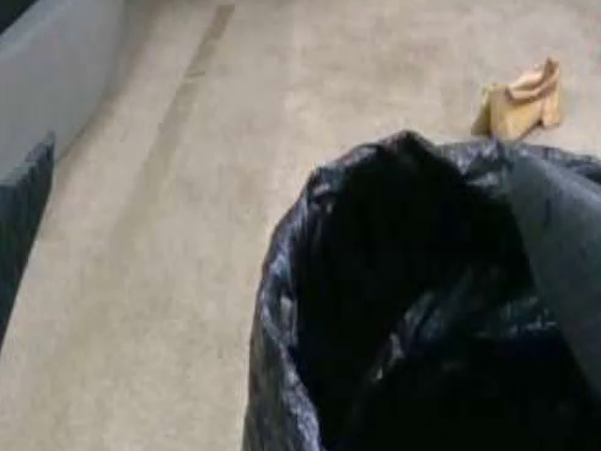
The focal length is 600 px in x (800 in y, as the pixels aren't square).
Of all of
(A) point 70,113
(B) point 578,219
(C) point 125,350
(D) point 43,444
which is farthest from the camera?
(A) point 70,113

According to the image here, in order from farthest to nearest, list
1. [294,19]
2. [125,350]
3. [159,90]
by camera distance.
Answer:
[294,19], [159,90], [125,350]

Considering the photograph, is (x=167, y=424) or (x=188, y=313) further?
(x=188, y=313)

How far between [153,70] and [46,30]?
33.6 centimetres

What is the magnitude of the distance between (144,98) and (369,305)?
0.810 metres

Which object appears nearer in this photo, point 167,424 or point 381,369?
point 381,369

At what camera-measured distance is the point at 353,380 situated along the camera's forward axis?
0.346m

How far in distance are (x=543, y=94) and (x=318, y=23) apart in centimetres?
50.8

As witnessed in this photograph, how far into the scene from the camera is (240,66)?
114.4 cm

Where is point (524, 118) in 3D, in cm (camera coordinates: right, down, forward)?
(33.7, -12.4, 94.4)

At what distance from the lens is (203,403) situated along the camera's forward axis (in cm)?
59.1

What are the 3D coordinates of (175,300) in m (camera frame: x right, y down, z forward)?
(-0.146, 0.065, 0.691)

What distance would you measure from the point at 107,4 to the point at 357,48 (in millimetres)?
491

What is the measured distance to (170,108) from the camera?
1.030 meters

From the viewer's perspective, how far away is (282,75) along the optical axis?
43.89 inches

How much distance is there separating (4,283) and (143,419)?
1.607 ft

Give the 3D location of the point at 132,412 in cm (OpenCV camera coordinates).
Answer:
(-16.5, 13.6, 58.0)

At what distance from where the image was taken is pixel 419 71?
1.125 m

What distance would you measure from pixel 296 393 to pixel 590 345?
0.098 m

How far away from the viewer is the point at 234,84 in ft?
3.581

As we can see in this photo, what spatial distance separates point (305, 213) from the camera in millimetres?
277

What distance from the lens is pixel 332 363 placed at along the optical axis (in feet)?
1.076

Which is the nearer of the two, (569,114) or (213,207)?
(213,207)
